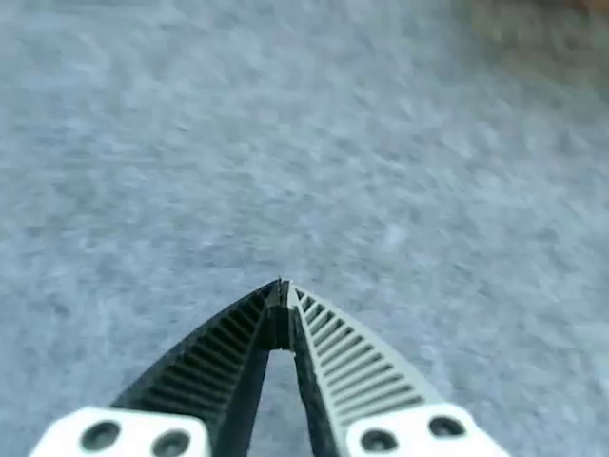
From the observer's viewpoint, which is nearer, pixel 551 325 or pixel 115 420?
pixel 115 420

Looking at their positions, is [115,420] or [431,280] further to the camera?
[431,280]

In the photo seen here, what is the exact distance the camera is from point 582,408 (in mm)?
125

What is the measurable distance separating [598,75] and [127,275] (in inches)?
6.64

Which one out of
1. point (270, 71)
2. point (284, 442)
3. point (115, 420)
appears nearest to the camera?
point (115, 420)

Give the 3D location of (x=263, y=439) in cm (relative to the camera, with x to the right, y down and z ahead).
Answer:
(-1.0, 6.4, 12.8)

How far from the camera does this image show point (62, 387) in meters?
0.134

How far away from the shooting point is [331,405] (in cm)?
8.1

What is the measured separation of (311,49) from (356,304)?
0.285 ft

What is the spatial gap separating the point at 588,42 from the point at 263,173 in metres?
0.119

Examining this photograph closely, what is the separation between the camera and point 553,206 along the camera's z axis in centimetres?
13.7

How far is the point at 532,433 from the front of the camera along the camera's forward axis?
0.125 m

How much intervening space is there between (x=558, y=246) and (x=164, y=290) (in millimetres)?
124

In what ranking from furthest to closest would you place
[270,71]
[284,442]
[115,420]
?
[270,71], [284,442], [115,420]

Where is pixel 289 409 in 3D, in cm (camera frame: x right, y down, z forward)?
(-0.2, 5.5, 12.9)

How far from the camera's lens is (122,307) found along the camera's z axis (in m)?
0.137

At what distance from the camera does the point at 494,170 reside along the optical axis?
139mm

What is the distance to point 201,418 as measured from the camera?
79 millimetres

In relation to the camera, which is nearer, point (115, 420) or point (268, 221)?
point (115, 420)

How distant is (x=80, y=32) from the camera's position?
154 mm

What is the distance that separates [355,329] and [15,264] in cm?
11.3

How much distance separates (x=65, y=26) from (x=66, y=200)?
6.4cm

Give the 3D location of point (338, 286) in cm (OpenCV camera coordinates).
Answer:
(1.3, 2.0, 13.4)
